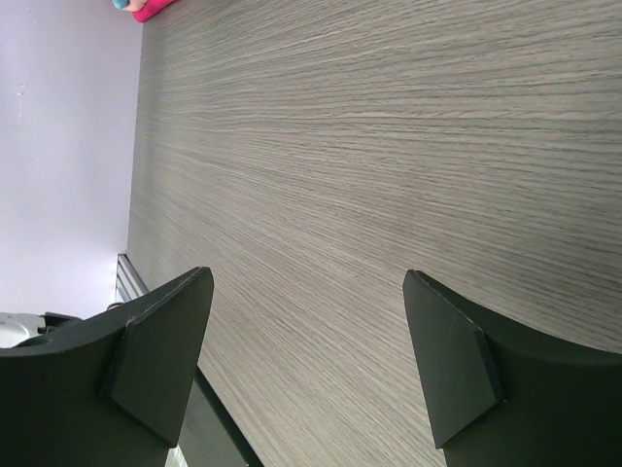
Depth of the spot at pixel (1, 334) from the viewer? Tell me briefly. The range from the camera to the spot at pixel (1, 334) is 0.430 metres.
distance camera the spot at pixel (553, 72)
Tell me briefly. The z-distance from the camera to the spot at pixel (553, 72) is 0.141 metres.
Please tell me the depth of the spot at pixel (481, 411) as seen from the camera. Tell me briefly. Relative to the camera, the spot at pixel (481, 411) sits at a depth of 0.083 metres.
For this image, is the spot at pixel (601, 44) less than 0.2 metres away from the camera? Yes.
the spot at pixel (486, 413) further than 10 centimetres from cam No.
